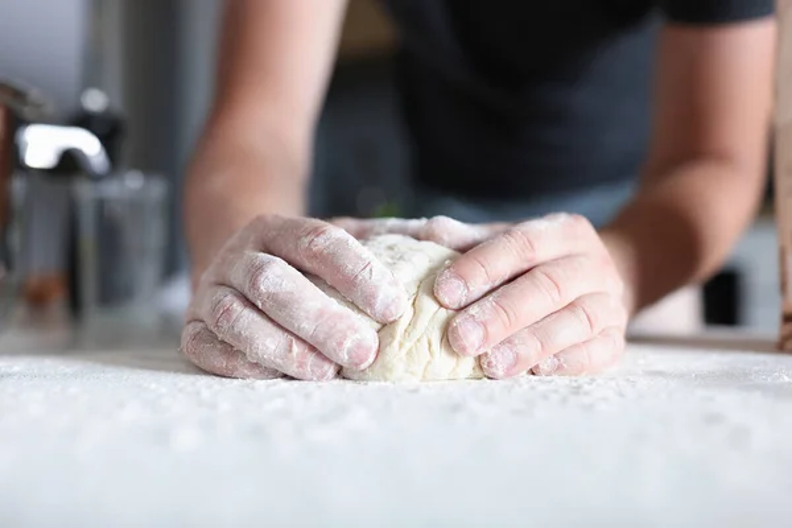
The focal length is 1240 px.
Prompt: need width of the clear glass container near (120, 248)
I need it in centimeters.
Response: 7.5 cm

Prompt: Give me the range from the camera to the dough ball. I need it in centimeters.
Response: 53.3 cm

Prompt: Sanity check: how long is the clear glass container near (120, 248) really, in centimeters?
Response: 13.2 cm

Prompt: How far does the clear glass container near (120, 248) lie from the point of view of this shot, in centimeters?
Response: 104.8 cm

